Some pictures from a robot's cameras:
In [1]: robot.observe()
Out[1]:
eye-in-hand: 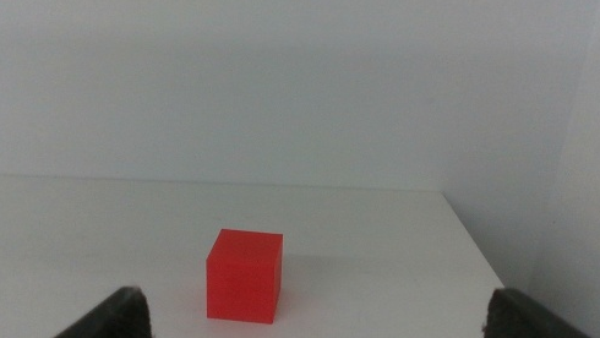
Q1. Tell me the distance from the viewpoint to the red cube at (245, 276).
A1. roughly 404 millimetres

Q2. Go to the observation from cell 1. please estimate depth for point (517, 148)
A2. roughly 665 millimetres

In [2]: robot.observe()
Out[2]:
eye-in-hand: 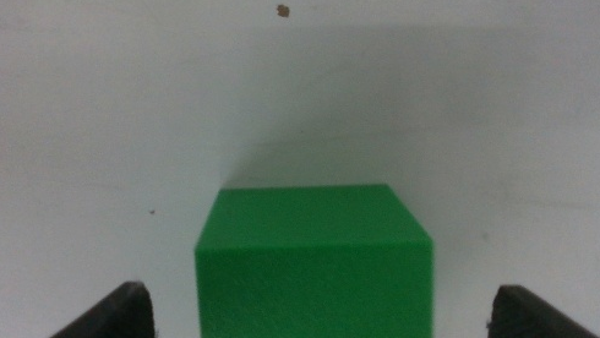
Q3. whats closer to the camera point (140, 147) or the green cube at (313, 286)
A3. the green cube at (313, 286)

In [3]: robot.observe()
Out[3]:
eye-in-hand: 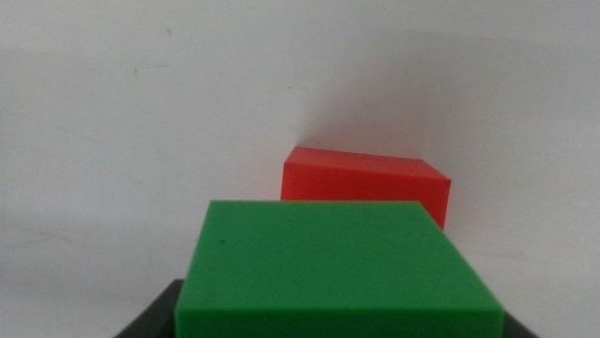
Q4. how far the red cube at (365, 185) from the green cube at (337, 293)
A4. roughly 73 millimetres

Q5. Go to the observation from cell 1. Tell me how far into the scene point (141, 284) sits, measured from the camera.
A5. roughly 450 millimetres

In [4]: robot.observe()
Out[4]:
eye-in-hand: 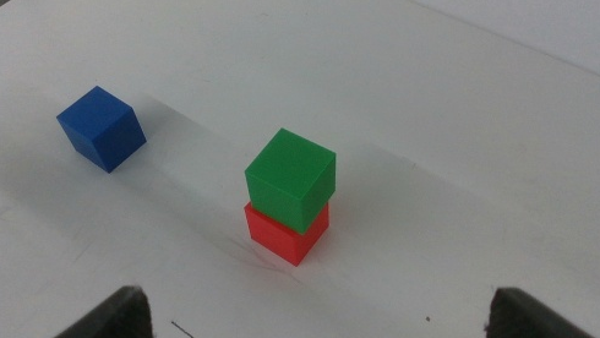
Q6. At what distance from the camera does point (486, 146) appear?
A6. roughly 543 millimetres

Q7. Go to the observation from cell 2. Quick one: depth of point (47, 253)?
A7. roughly 164 millimetres

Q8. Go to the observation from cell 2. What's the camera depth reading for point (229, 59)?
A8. roughly 154 millimetres

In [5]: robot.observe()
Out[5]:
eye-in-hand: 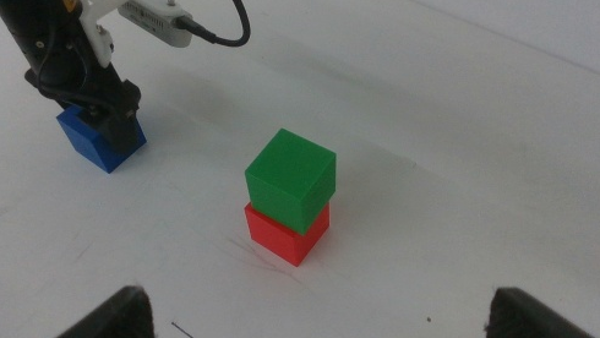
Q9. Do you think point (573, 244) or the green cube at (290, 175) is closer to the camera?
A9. the green cube at (290, 175)

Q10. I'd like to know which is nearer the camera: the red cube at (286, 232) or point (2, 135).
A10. the red cube at (286, 232)

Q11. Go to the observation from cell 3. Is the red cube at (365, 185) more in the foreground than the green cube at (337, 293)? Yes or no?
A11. no

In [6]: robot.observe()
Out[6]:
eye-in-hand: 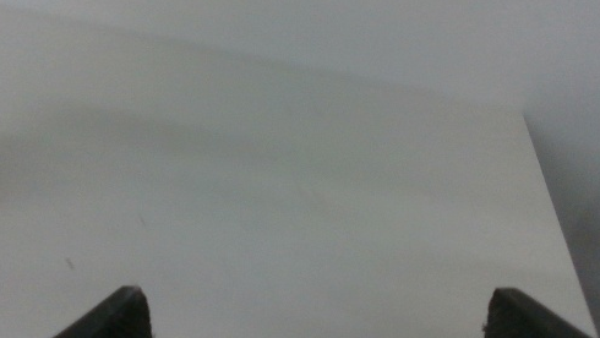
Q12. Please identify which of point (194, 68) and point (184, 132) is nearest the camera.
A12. point (184, 132)

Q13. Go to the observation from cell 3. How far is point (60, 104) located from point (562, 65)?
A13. roughly 191 millimetres

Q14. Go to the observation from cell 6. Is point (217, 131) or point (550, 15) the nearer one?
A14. point (217, 131)

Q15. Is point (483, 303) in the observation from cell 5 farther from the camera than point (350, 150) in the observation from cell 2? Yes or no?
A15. yes

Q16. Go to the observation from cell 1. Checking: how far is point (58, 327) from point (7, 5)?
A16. roughly 370 millimetres

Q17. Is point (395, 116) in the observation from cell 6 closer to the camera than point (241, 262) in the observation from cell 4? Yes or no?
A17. no

